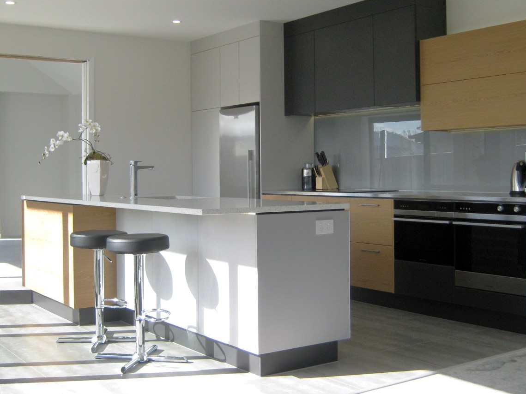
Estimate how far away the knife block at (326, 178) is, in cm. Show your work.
Edge pixels: (328, 164), (328, 190)
Actual size ≈ 25.4 cm
Apparent size = 190 − 164 = 26 px
Focal length ≈ 630 px
Distance from the camera = focal length × actual size ÷ apparent size = 630 × 25.4 ÷ 26 = 615.5 cm
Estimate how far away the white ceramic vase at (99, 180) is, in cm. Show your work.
Edge pixels: (98, 159), (98, 196)
Actual size ≈ 28.1 cm
Apparent size = 196 − 159 = 37 px
Distance from the camera = focal length × actual size ÷ apparent size = 630 × 28.1 ÷ 37 = 478.5 cm
